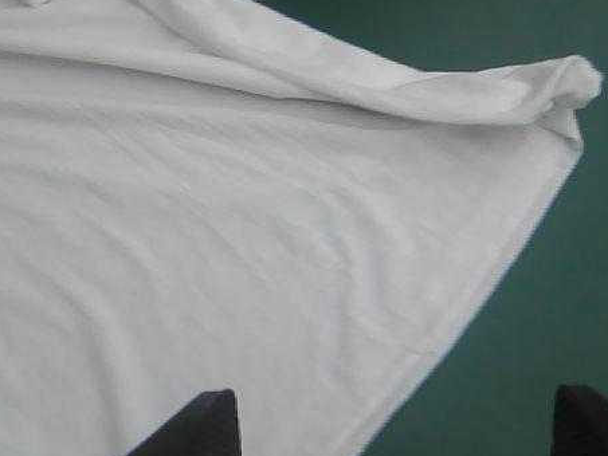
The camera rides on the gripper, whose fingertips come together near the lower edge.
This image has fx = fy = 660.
gripper pushed 200 mm where it points... still short of the hem @ <491, 267>? Write 1 for yes and 0 for no.

1

left or right for the hem @ <491, 267>
Answer in a sentence.

To reach the hem @ <491, 267>, the hand has to go right.

